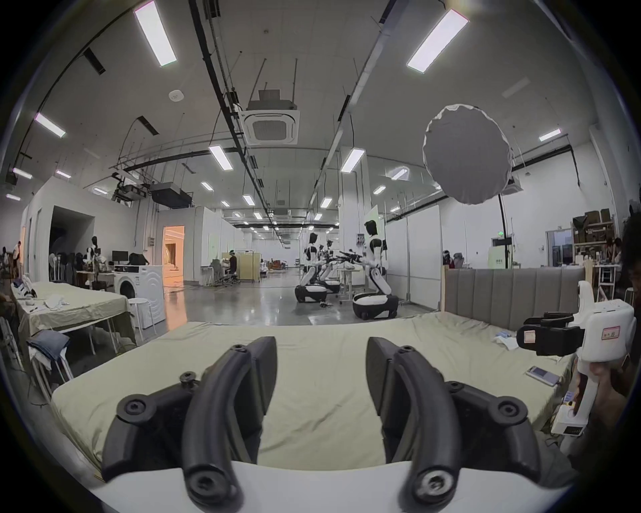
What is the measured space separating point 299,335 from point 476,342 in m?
0.95

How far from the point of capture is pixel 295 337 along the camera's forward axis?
0.98 metres

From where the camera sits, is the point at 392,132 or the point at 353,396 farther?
the point at 392,132

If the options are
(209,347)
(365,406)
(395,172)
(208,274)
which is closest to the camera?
(365,406)

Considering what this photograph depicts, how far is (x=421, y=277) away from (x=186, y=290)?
671.2cm

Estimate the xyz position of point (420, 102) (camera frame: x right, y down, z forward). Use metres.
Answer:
(2.708, -4.220, 3.553)

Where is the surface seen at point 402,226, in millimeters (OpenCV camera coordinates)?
(1771, -681, 3857)

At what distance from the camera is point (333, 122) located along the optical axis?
4.92 meters

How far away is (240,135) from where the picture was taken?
3717 millimetres

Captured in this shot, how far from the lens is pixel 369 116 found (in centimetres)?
451.1

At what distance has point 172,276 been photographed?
6.11m

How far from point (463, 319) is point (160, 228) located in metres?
9.07

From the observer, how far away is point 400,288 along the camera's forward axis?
12.961ft

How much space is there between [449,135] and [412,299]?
3103 mm

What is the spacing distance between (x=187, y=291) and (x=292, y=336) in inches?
234.13

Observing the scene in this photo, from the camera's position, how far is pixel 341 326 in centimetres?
116.7

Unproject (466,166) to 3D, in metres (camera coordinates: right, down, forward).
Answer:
(1.156, -0.727, 1.103)

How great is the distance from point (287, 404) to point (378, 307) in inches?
97.43

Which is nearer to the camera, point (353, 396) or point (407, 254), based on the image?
point (353, 396)

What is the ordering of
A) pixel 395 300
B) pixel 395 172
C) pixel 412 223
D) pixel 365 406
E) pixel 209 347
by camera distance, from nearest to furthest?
pixel 365 406, pixel 209 347, pixel 395 300, pixel 412 223, pixel 395 172

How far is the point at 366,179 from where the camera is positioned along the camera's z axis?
21.926 ft

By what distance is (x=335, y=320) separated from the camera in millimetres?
2903
